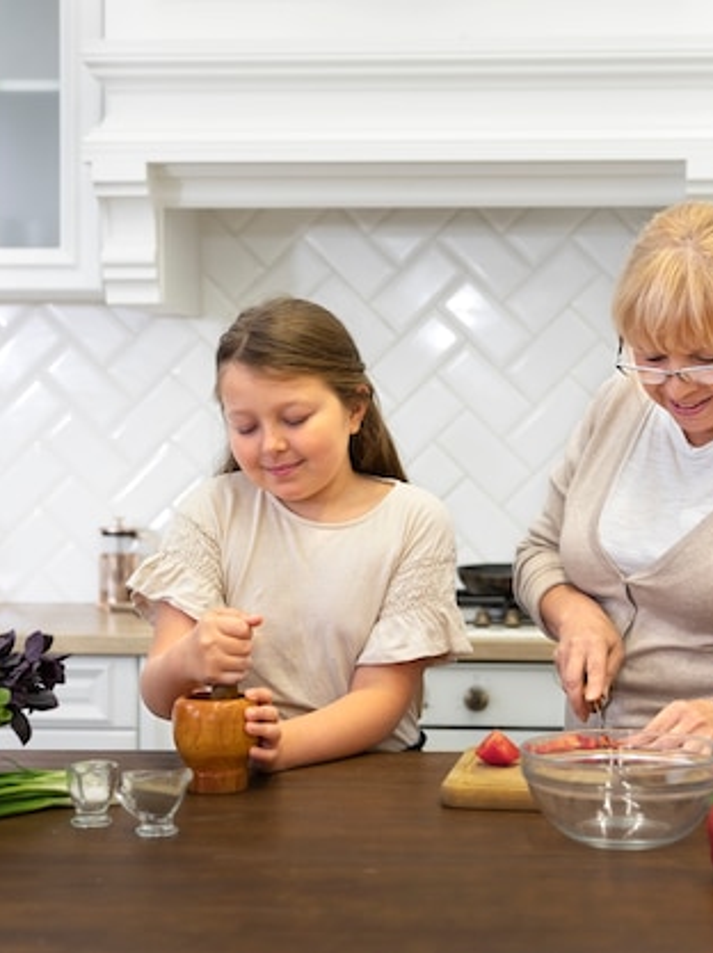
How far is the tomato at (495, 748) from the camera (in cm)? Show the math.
Opposite edges: (475, 750), (519, 750)
Physical span: about 4.6 cm
Apparent span = 519 - 475 = 44 px
Focal length: about 1710 px
Distance from the camera = focal length * physical span / apparent span = 1710 * 4.6 / 44 = 178.8 cm
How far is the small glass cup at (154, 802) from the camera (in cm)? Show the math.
Opposite edges: (117, 794), (186, 794)
Physical span: about 6.4 cm
Apparent span = 186 - 117 = 69 px
Distance from the camera = focal length * physical span / apparent span = 1710 * 6.4 / 69 = 158.6 cm
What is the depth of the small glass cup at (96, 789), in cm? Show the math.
Opposite edges: (92, 759), (92, 828)
Physical span: about 6.6 cm
Apparent span = 828 - 759 = 69 px
Distance from the camera = focal length * physical span / apparent span = 1710 * 6.6 / 69 = 163.6 cm
